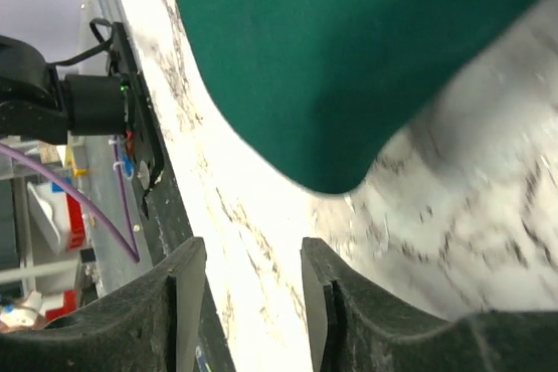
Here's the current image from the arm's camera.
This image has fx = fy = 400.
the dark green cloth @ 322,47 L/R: right
